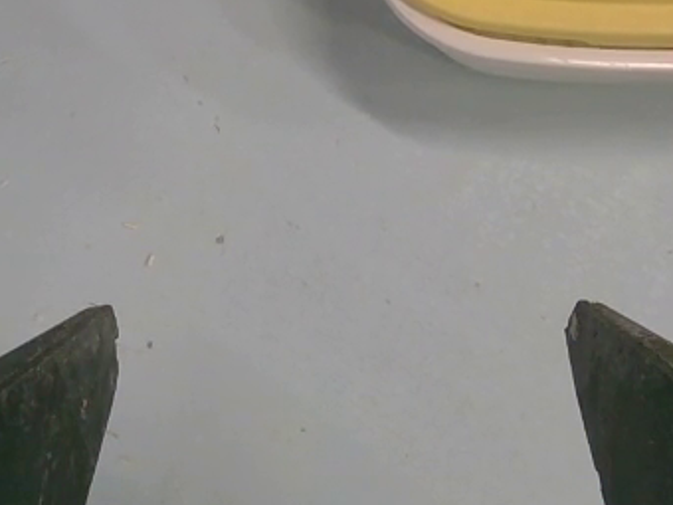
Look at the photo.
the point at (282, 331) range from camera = 14.2 inches
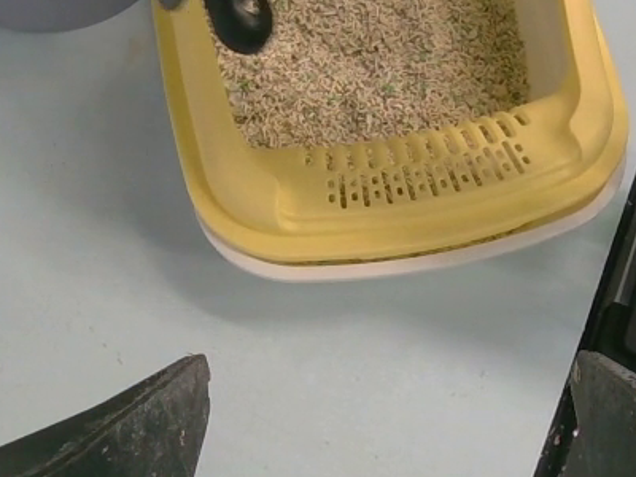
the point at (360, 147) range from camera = 14.9 inches
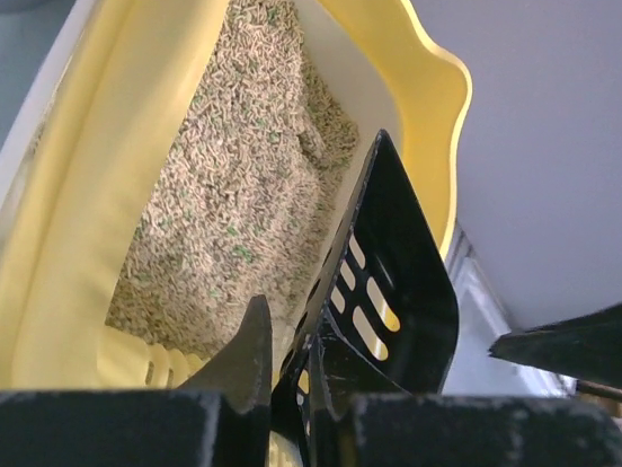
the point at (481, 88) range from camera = 18.9 inches
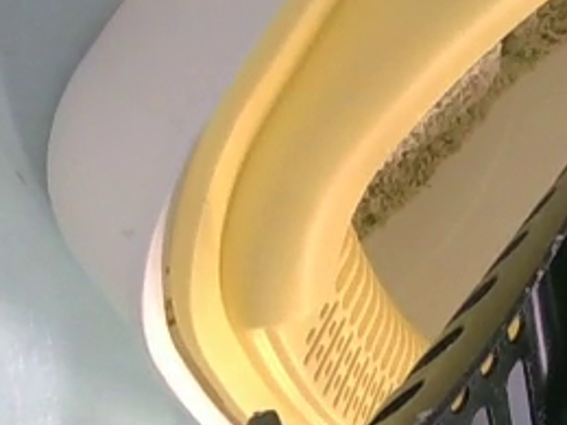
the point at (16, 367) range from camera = 12.4 inches
